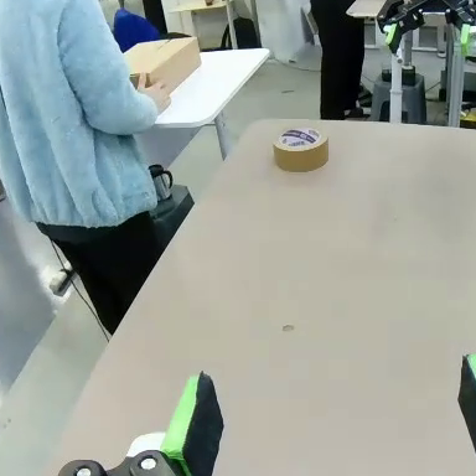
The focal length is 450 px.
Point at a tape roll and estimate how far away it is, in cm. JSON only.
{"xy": [301, 148], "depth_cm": 85.0}
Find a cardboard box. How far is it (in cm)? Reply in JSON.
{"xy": [164, 61], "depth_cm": 122.0}
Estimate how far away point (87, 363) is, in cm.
159.3
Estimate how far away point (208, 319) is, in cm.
60.2
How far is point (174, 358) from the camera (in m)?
0.557
